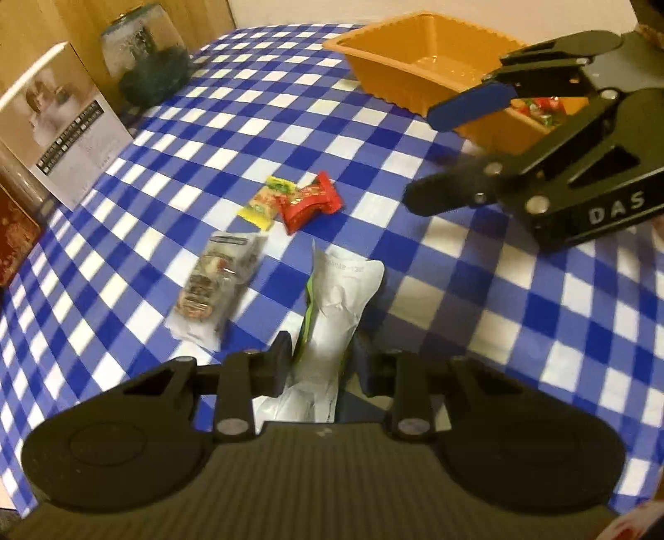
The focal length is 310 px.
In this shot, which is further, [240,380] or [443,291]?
[443,291]

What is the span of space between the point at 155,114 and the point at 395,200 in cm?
38.0

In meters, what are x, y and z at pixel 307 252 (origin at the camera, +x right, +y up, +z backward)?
(-0.011, 0.007, -0.217)

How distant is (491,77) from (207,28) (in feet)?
2.045

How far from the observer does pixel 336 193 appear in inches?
8.66

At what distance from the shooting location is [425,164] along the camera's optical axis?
24.2cm

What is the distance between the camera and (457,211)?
21.5 centimetres

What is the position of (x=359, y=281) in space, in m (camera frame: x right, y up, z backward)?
(0.021, -0.010, -0.174)

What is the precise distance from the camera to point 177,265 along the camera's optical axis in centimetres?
23.1

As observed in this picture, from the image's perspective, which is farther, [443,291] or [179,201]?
[179,201]

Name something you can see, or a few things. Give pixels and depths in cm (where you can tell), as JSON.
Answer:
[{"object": "clear wrapped snack bar", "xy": [218, 283]}, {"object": "red candy", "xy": [311, 200], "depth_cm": 21.8}, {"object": "yellow candy", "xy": [265, 200], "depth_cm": 23.1}, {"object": "orange tray", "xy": [413, 49], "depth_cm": 32.7}]

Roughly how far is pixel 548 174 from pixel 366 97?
0.273 meters

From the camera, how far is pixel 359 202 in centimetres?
23.2

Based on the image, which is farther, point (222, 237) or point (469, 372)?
point (222, 237)

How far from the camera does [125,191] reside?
11.56 inches

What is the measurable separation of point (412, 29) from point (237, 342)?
0.413 metres

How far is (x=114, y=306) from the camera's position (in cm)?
21.9

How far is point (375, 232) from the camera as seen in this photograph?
217 mm
